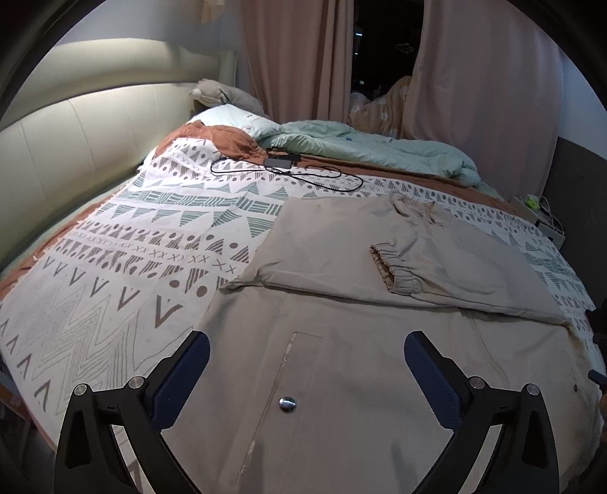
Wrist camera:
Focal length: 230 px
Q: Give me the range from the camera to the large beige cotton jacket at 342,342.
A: 23.0 cm
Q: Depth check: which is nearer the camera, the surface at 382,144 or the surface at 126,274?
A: The surface at 126,274
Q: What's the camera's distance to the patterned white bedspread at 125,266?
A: 29.1 cm
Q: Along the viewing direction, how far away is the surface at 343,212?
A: 47.9 cm
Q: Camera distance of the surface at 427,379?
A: 7.4 cm
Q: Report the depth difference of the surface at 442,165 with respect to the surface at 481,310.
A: 62.0 cm
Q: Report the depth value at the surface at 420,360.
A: 8.3 cm
